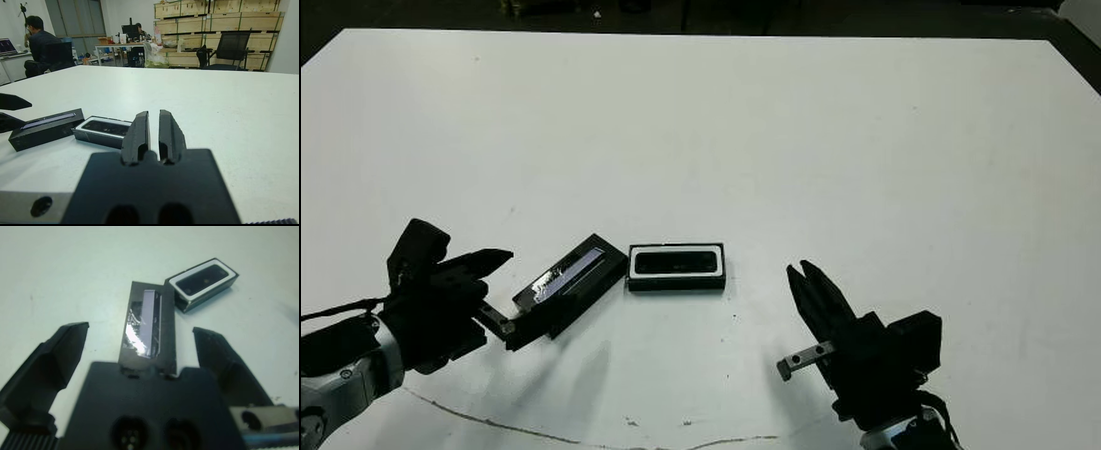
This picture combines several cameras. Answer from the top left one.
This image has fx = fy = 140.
What is the depth value of pixel 73,155? Answer: The camera is 20cm from pixel 73,155.
Which is closest to the camera between pixel 213,79 and the black office chair located at 229,51? Answer: Pixel 213,79 is closest.
Guess how far the person located at 39,44 is from the lens. Answer: Approximately 166cm.
